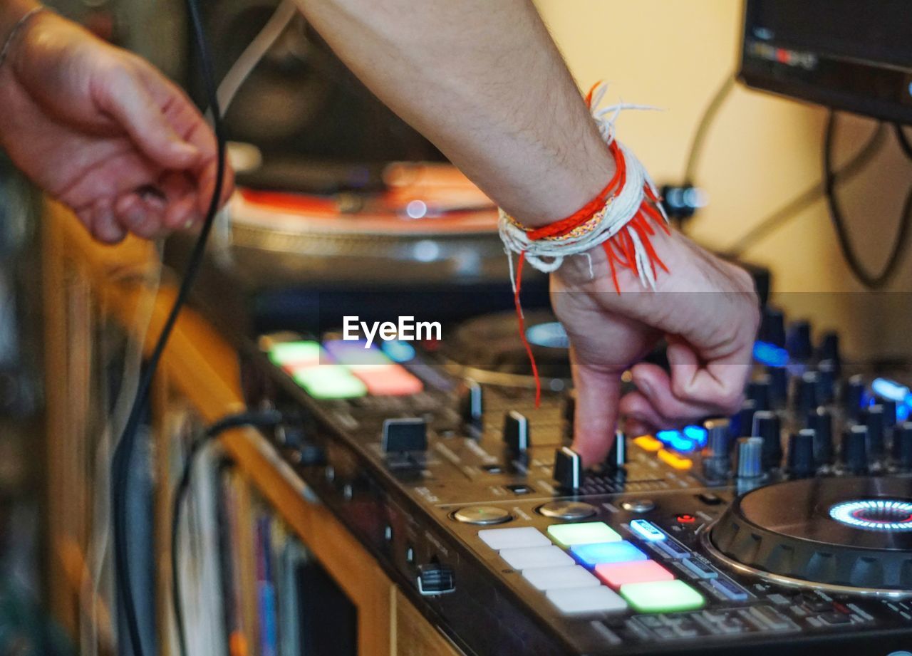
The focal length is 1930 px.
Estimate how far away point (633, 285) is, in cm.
80.0
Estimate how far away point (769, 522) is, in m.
0.724
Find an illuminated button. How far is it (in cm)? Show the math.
Pixel: (662, 596)
Endpoints: (621, 594), (703, 599)
Span in the image = √((703 - 621)² + (599 - 594)²) = 82 px
Real span ≈ 2.9 cm
Distance from the camera = focal length · real span / span in the image = 1930 · 2.9 / 82 = 68.3 cm
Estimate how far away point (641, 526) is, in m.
0.751
